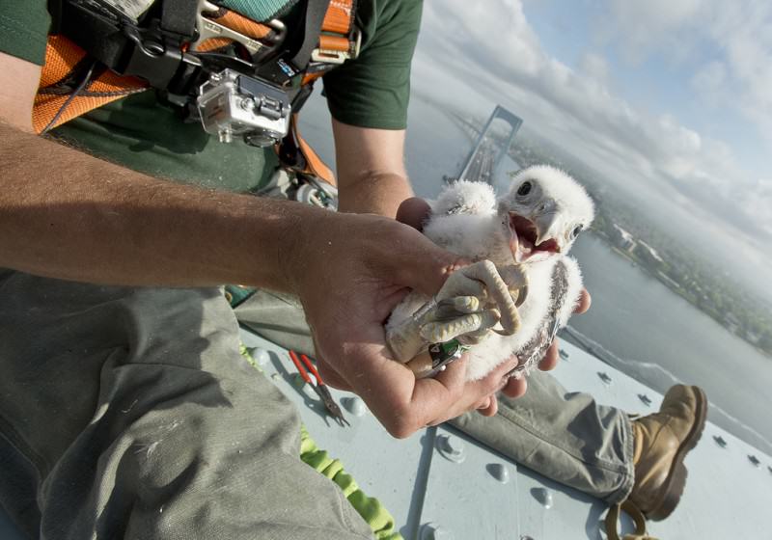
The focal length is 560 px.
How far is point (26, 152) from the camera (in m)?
0.33
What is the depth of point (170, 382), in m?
0.36
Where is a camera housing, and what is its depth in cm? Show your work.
Pixel: (243, 108)
Endpoints: (199, 94), (289, 122)
Apparent size = √((289 − 199)² + (122 − 94)²) = 94 px
Actual size ≈ 7.9 cm
Distance = focal length × actual size ÷ apparent size = 560 × 7.9 ÷ 94 = 47.1 cm
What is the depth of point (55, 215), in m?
0.33
